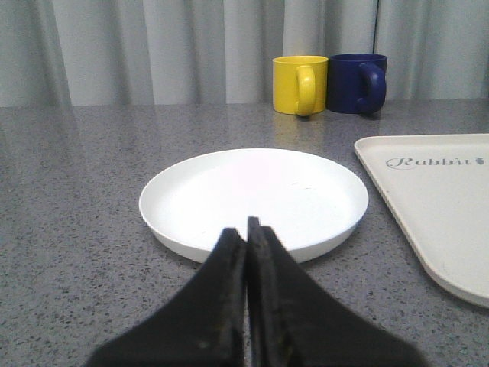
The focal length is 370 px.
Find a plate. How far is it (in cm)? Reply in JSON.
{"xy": [252, 200], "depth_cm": 33.6}
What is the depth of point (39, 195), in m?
0.362
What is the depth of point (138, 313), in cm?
21.5
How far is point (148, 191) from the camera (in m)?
0.321
